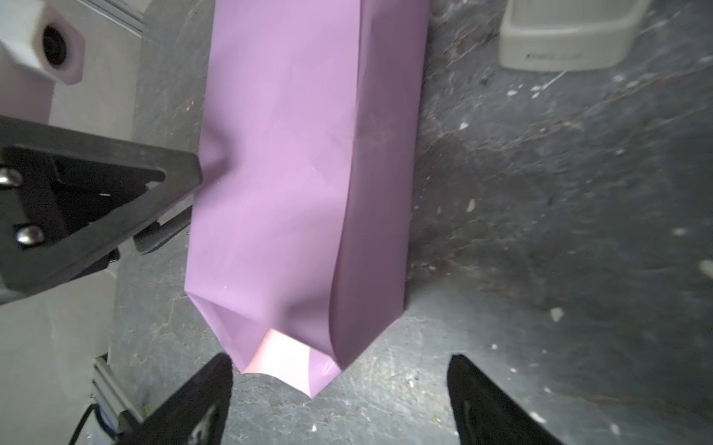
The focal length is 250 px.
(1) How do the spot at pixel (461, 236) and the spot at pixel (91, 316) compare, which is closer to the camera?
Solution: spot at pixel (461, 236)
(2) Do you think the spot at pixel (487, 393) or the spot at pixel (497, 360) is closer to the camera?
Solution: spot at pixel (487, 393)
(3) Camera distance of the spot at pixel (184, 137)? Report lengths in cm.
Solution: 37.2
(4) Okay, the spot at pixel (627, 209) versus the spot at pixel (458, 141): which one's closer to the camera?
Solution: spot at pixel (627, 209)
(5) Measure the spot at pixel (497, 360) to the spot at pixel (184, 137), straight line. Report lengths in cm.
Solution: 44.0
